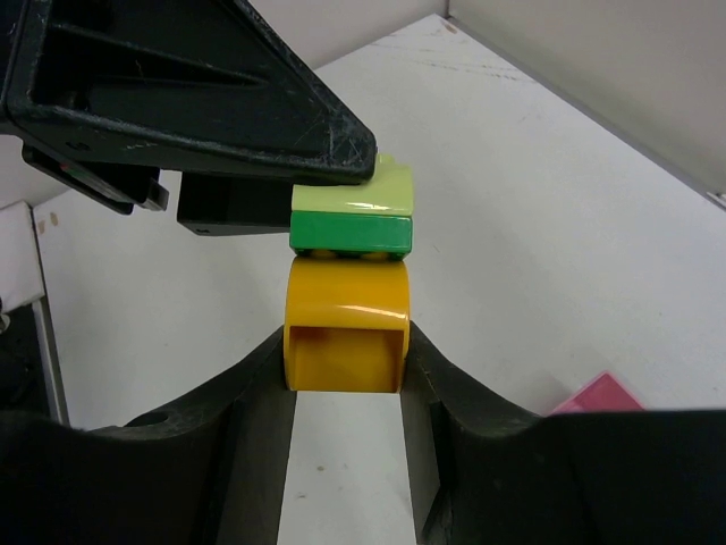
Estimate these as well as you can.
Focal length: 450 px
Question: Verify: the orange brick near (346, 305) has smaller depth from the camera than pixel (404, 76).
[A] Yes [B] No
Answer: A

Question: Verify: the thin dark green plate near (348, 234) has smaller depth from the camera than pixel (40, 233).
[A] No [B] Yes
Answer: B

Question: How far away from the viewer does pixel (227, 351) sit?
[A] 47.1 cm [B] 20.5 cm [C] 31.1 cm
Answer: A

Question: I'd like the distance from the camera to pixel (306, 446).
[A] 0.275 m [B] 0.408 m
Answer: B

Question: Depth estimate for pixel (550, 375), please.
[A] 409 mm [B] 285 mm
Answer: A

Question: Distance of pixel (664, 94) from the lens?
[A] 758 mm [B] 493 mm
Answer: B

